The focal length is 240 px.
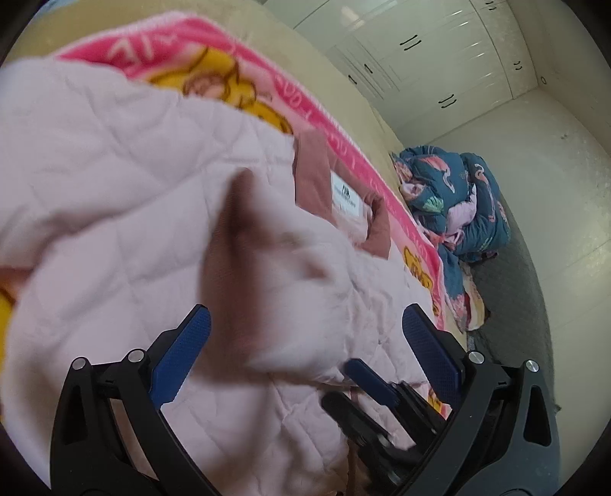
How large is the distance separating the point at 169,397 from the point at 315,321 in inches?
4.11

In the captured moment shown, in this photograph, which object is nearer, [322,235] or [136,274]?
[136,274]

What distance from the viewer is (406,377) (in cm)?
22.9

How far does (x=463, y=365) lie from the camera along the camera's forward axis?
0.060m

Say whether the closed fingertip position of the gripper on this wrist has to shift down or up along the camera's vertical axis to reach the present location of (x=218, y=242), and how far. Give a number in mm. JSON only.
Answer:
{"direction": "up", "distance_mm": 35}

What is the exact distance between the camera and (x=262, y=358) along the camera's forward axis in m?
0.120

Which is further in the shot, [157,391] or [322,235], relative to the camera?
[322,235]

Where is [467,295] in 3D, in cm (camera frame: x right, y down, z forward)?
(90.8, 29.5, 106.6)

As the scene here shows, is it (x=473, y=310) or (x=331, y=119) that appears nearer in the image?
(x=331, y=119)

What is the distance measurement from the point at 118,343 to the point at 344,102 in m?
0.964

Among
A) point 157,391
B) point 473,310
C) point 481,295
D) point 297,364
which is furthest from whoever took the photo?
point 481,295

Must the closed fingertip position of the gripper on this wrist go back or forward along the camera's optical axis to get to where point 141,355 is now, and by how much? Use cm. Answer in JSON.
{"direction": "back", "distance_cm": 6.9}

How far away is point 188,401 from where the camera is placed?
0.105 meters

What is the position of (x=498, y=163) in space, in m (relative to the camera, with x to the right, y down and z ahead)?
(1.897, -0.781, 1.633)

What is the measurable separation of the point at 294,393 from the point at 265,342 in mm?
78

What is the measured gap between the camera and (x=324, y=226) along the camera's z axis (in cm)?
18.9

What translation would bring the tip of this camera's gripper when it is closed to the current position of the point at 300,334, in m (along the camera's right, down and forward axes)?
(-0.002, 0.021, 0.006)

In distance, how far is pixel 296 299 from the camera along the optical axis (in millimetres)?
148

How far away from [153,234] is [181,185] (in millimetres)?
45

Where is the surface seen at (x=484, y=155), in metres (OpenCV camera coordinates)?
(1.853, -0.906, 1.778)

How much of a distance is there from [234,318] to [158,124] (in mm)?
160

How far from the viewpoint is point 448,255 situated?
89.3cm

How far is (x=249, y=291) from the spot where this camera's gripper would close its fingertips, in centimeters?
3.9

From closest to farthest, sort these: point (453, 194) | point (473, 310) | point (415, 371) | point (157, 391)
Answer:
point (157, 391) < point (415, 371) < point (453, 194) < point (473, 310)

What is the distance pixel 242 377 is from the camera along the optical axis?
13.9 centimetres

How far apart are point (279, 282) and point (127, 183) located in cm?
11.9

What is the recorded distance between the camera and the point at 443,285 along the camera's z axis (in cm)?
74.2
